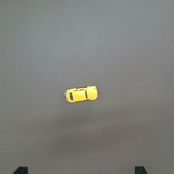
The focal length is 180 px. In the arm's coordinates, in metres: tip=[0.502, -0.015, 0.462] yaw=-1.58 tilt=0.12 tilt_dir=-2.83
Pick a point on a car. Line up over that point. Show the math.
Car: at (81, 94)
Spot straight below the gripper: (84, 92)
Error right in the image ≈ -0.011 m
Error up in the image ≈ -0.006 m
Image right, in the arm's axes = (cos(yaw), sin(yaw)) = (cos(-1.58), sin(-1.58)) = (-0.009, -1.000)
Image up, in the arm's axes = (-sin(yaw), cos(yaw)) = (1.000, -0.009)
Move = error right × image right + error up × image up = -0.011 × (-0.009, -1.000) + (-0.006) × (1.000, -0.009) = (-0.006, 0.011) m
New position = tip + move = (0.502, -0.015) + (-0.006, 0.011) = (0.496, -0.004) m
Length of the move = √((-0.006)² + 0.011²) = 0.013 m
Lined up already (within 0.02 m)? 0.013 < 0.02, so yes
